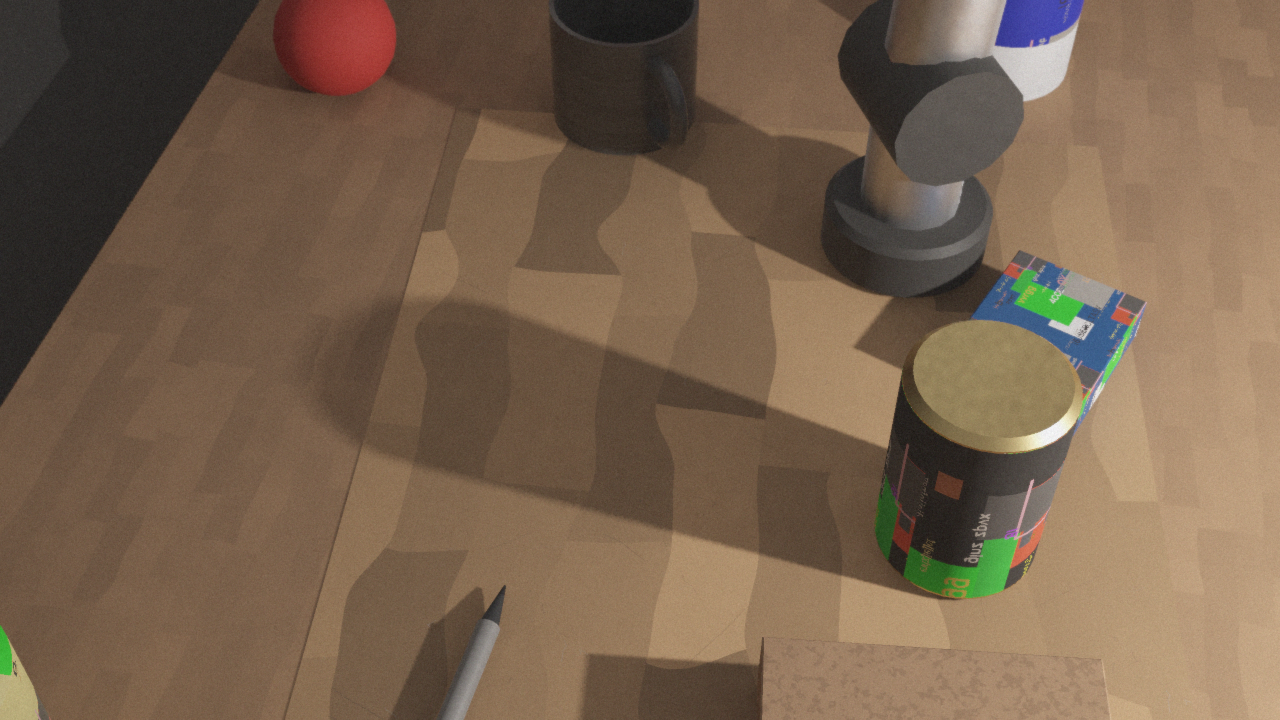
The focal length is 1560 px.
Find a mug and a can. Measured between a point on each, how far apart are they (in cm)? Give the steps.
Mug: at (624, 78), depth ≈ 87.1 cm
Can: at (975, 456), depth ≈ 62.4 cm
Gap in the image plane ≈ 24.3 cm
Depth gap = 87.1 − 62.4 = 24.7 cm
Total distance = √(gap in the image plane² + depth gap²) = √(24.3² + 24.7²) = 34.6 cm
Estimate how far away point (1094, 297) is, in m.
0.795
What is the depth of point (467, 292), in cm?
83.3
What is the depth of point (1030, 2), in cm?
89.6
